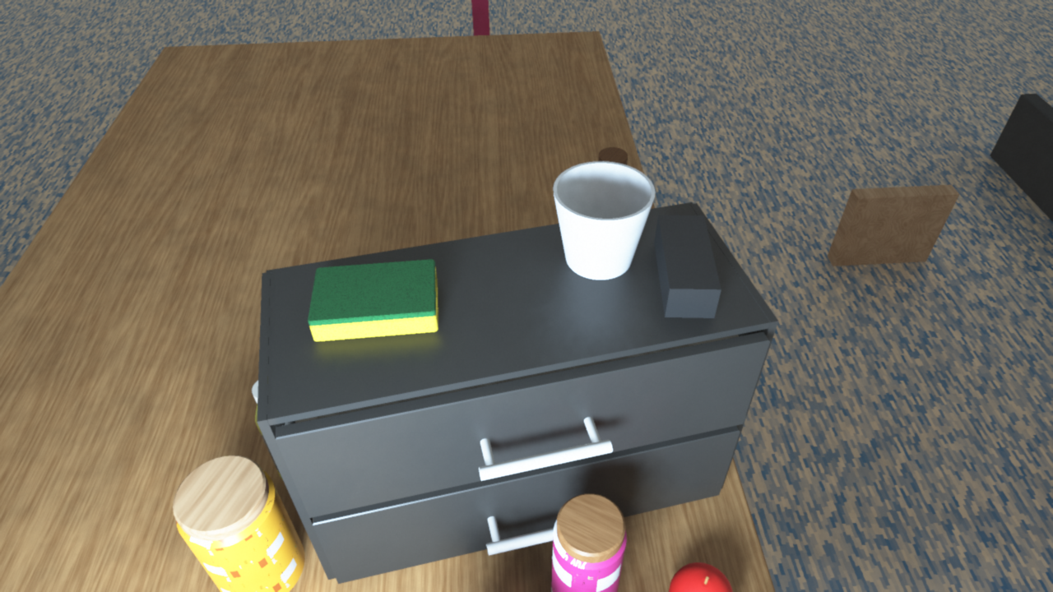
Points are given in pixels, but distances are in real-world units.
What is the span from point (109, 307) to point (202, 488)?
0.509 meters

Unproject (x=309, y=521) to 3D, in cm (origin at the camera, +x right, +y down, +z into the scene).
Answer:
(-19.6, 20.4, 64.9)

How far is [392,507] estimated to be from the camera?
0.645 m

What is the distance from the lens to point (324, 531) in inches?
25.39

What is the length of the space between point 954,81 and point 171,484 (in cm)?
363.5

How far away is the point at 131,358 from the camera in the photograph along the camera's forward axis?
94.6 centimetres

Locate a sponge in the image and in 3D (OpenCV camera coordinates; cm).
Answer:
[374, 300], at (-12.7, 0.4, 60.0)

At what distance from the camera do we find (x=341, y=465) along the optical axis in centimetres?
58.5

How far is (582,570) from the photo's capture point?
59.8 cm

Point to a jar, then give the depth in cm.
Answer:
(238, 526), 61.5 cm

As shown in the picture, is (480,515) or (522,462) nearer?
(522,462)

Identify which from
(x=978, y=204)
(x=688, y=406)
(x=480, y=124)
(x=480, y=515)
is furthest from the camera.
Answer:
(x=978, y=204)

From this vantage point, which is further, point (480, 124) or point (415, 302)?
point (480, 124)

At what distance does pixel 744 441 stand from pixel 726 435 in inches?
50.42

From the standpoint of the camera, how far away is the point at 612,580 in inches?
24.64

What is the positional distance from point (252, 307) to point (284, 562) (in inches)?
17.06

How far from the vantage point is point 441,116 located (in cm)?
138.7

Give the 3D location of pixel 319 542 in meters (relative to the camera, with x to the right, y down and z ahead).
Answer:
(-0.195, 0.232, 0.676)

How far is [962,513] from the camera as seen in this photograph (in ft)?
5.709
